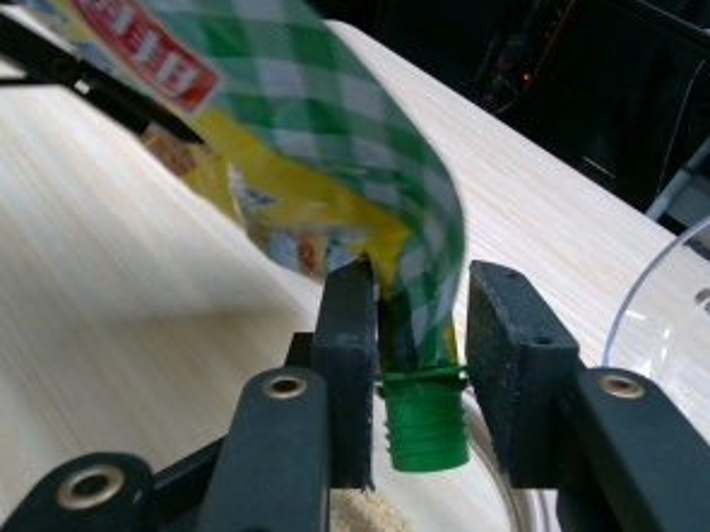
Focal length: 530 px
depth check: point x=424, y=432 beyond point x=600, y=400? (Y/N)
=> Y
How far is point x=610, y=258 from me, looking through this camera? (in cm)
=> 42.6
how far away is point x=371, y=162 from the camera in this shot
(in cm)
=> 10.0
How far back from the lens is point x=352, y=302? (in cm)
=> 8.7
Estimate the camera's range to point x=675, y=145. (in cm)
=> 165.0
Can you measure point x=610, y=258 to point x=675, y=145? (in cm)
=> 152.4
